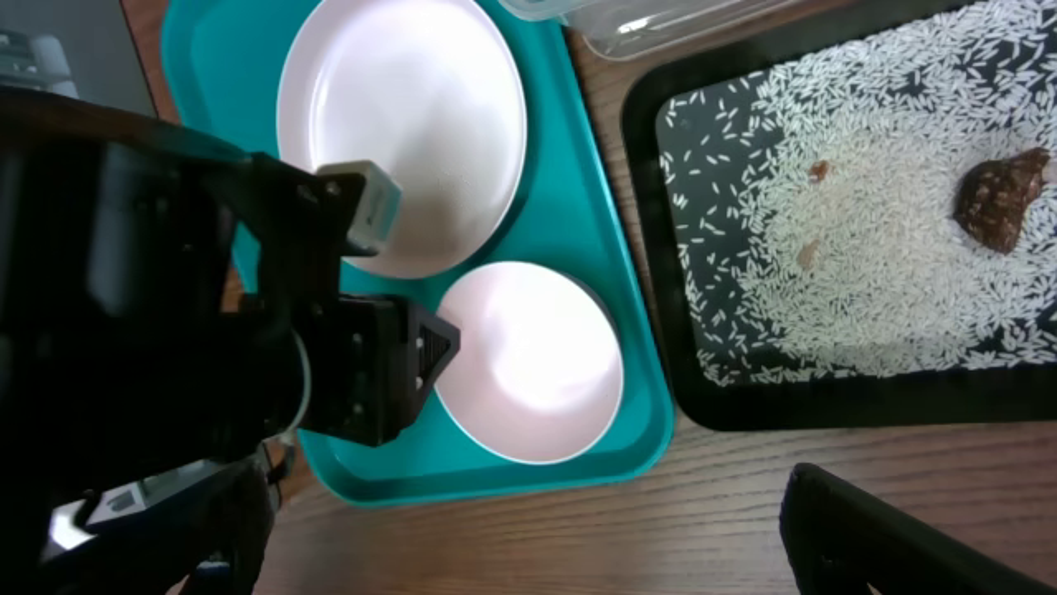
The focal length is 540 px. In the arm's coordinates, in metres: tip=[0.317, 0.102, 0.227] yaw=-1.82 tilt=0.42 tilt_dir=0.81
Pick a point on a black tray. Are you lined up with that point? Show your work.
Black tray: pixel (985, 395)
Going straight down, the gripper lands at: (674, 271)
Offset right in the picture ≈ 0.150 m
Offset up in the picture ≈ -0.050 m
Picture right, in the arm's axes = (cos(yaw), sin(yaw)) = (cos(-1.82), sin(-1.82)) = (-0.247, -0.969)
Picture up, in the arm's axes = (-sin(yaw), cos(yaw)) = (0.969, -0.247)
Move = offset right × picture right + offset up × picture up = 0.150 × (-0.247, -0.969) + (-0.050) × (0.969, -0.247) = (-0.085, -0.133) m
Goal = tip + move = (0.317, 0.102) + (-0.085, -0.133) = (0.232, -0.031) m
Distance to move = √((-0.085)² + (-0.133)²) = 0.158 m
Lined up (within 0.02 m)? 0.158 ≥ 0.02, so no
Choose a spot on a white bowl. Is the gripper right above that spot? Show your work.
White bowl: pixel (530, 385)
Going straight down, the gripper lands at: (674, 271)
Offset right in the picture ≈ -0.089 m
Offset up in the picture ≈ -0.086 m
Picture right, in the arm's axes = (cos(yaw), sin(yaw)) = (cos(-1.82), sin(-1.82)) = (-0.247, -0.969)
Picture up, in the arm's axes = (-sin(yaw), cos(yaw)) = (0.969, -0.247)
Move = offset right × picture right + offset up × picture up = -0.089 × (-0.247, -0.969) + (-0.086) × (0.969, -0.247) = (-0.061, 0.107) m
Goal = tip + move = (0.317, 0.102) + (-0.061, 0.107) = (0.256, 0.209) m
Distance to move = √((-0.061)² + 0.107²) = 0.123 m
Lined up (within 0.02 m)? 0.123 ≥ 0.02, so no
